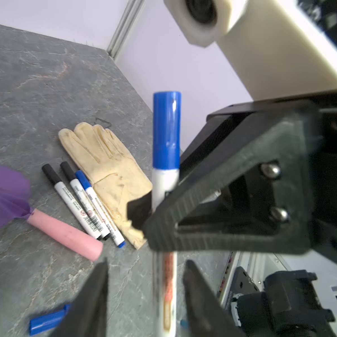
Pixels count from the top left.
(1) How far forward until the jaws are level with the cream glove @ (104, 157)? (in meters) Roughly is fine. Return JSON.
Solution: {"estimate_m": 0.28}
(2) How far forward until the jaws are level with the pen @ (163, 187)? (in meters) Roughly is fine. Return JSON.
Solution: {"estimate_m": 0.02}
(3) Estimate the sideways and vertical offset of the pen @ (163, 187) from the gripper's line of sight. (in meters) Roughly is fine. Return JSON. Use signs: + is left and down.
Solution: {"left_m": -0.01, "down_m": -0.04}
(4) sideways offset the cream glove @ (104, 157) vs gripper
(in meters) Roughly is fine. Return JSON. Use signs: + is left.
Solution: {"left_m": 0.07}
